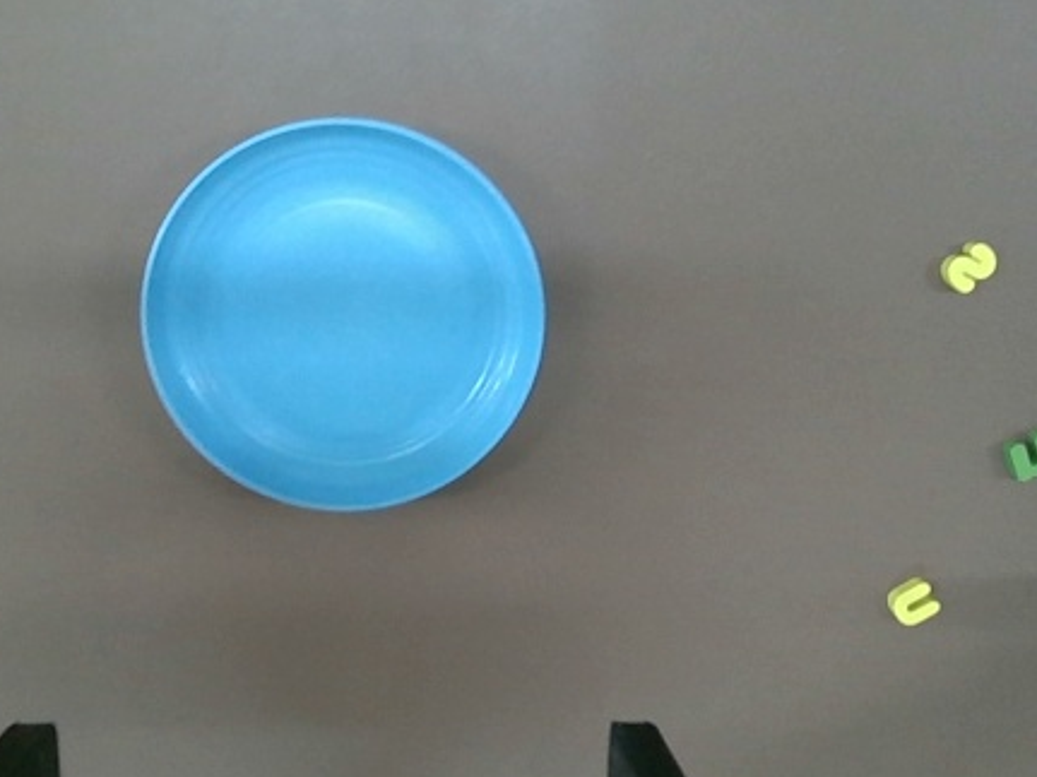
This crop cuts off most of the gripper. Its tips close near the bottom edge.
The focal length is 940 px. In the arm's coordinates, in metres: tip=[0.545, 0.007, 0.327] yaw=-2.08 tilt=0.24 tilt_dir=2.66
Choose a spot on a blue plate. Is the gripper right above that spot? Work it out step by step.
Blue plate: at (342, 289)
Where the gripper would land: (368, 304)
Gap right in the image ≈ -0.013 m
Gap up in the image ≈ 0.007 m
Image right, in the arm's axes = (cos(yaw), sin(yaw)) = (cos(-2.08), sin(-2.08)) = (-0.487, -0.873)
Image up, in the arm's axes = (-sin(yaw), cos(yaw)) = (0.873, -0.487)
Move = gap right * image right + gap up * image up = -0.013 * (-0.487, -0.873) + 0.007 * (0.873, -0.487) = (0.012, 0.008) m
New position = tip + move = (0.545, 0.007) + (0.012, 0.008) = (0.557, 0.015) m
Distance to move = sqrt(0.012^2 + 0.008^2) = 0.014 m
Lined up (within 0.02 m)? 0.014 < 0.02, so yes
